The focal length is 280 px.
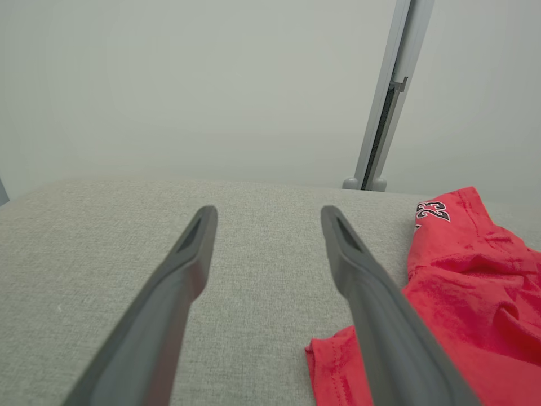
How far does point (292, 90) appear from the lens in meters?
0.682

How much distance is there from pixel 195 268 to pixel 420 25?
76.5cm

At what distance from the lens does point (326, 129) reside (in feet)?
2.380

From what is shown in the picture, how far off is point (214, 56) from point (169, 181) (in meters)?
0.393

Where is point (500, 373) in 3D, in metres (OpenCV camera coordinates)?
(0.149, 0.110, 0.160)

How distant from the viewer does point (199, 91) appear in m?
0.695

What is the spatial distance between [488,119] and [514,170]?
19.8 centimetres

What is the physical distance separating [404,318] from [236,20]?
71.3cm

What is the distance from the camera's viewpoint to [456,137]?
726 mm

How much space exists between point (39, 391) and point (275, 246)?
20.3 centimetres

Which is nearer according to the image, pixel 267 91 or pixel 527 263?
pixel 527 263

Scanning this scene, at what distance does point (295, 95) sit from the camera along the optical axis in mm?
687

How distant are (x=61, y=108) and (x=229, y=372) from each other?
33.51 inches

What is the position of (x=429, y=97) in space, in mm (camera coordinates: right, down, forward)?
(403, -267, 681)

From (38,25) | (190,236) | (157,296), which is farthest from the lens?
(38,25)

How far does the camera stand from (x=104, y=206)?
0.342 m

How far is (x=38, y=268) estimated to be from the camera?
23.8cm

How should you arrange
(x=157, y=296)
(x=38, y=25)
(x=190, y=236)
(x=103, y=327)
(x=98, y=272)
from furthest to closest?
(x=38, y=25) > (x=98, y=272) > (x=103, y=327) > (x=190, y=236) > (x=157, y=296)

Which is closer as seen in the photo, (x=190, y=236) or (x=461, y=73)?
(x=190, y=236)

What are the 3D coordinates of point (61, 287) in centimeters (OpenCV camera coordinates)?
(-17.1, 6.9, 22.0)

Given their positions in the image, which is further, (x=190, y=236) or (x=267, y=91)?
(x=267, y=91)

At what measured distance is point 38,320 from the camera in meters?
0.192

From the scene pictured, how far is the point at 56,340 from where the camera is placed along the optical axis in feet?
0.588
